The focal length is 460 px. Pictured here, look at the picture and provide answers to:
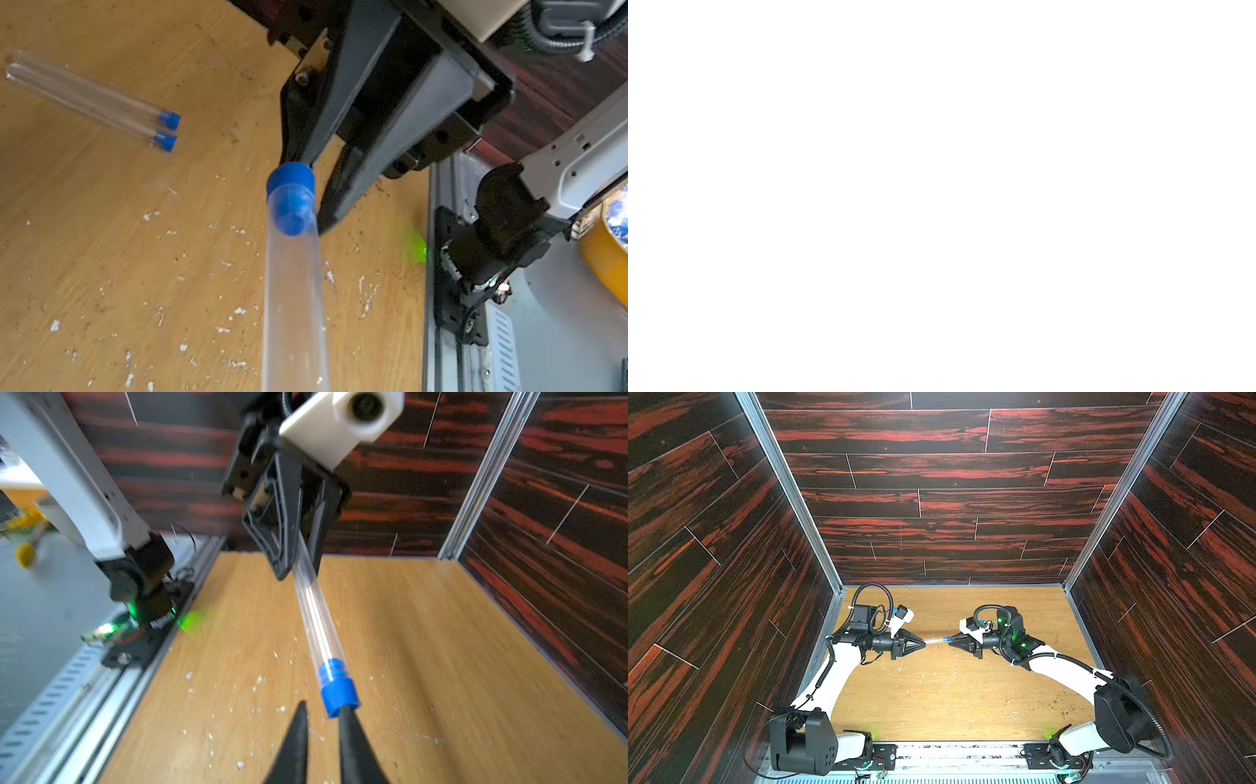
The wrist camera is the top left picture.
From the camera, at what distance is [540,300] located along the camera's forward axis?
0.687 m

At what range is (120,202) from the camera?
40.0 cm

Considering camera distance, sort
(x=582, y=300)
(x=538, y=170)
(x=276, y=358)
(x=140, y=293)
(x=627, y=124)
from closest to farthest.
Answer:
(x=276, y=358) < (x=140, y=293) < (x=627, y=124) < (x=538, y=170) < (x=582, y=300)

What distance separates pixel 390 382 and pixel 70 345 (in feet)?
0.939

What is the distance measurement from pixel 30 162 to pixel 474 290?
0.489 meters

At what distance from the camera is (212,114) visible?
0.540 metres

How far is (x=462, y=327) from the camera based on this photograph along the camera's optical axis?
0.534 m

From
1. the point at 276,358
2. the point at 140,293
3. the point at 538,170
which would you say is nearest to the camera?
the point at 276,358

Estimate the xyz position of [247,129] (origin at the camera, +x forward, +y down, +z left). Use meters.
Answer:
(0.560, -0.076, 0.081)

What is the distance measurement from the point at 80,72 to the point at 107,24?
0.331 feet

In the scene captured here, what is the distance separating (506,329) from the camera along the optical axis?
1.952ft

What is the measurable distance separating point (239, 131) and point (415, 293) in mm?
272

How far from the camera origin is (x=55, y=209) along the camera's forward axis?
14.27 inches

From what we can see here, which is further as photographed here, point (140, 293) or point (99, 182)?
point (99, 182)

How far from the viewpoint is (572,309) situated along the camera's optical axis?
71.8 centimetres

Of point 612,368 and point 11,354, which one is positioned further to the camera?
point 612,368

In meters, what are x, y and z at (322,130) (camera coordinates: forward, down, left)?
(0.177, -0.023, -0.003)

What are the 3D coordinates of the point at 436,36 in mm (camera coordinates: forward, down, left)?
(179, -57, -46)

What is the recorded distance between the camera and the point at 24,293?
1.028 ft

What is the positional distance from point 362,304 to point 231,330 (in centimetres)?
15.7

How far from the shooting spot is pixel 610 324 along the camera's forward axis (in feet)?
2.475

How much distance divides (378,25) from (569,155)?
37.3 centimetres

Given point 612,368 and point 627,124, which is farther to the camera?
point 612,368
